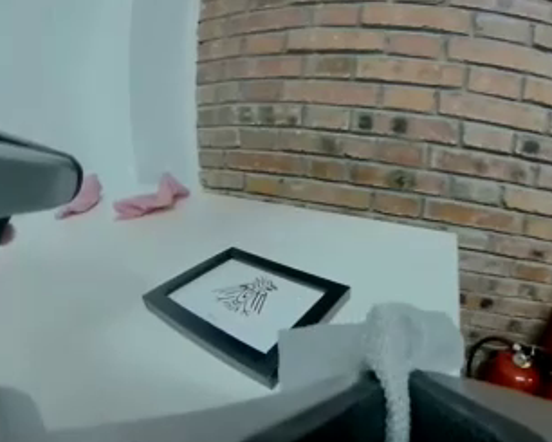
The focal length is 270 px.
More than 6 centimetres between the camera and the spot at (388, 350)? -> yes
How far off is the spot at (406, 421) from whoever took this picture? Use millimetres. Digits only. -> 73
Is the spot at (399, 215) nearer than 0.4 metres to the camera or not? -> no
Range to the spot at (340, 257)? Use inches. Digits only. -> 12.4
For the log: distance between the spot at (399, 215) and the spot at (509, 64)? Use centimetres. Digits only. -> 41.9
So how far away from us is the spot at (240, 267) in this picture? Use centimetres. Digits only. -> 29.5
